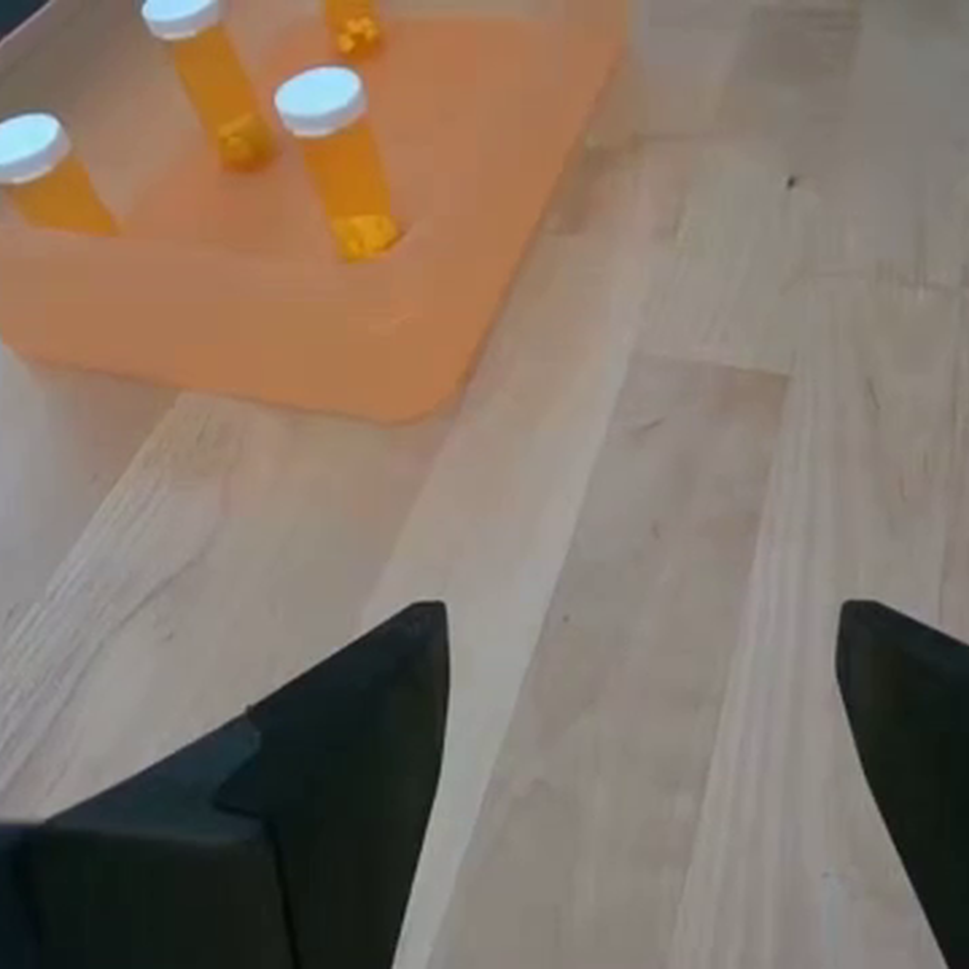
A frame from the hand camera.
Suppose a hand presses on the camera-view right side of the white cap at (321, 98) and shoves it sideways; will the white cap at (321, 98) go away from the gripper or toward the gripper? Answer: Away from the gripper
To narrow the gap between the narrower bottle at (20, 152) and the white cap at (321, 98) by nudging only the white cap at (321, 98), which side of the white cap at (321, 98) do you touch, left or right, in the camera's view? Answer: Right
